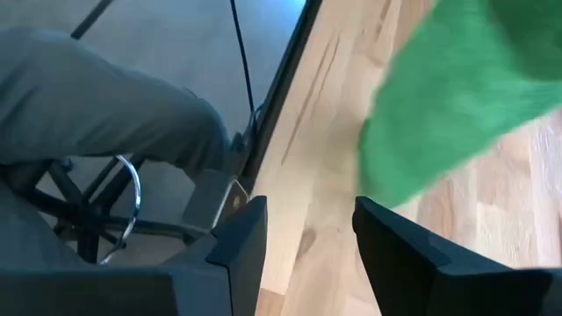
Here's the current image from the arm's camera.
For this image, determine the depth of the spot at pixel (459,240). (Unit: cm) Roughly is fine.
The spot at pixel (459,240) lies at roughly 22 centimeters from the camera.
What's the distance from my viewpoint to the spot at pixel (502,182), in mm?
The camera is separated from the spot at pixel (502,182) by 242 millimeters.
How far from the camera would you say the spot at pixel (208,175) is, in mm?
The range from the camera to the spot at pixel (208,175) is 204 millimeters.
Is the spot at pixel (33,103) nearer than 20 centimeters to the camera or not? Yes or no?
no
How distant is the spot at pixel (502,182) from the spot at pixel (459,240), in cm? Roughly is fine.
Going straight from the spot at pixel (459,240) to the spot at pixel (502,182) covers 7 centimeters.
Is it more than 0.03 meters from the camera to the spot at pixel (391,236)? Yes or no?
yes
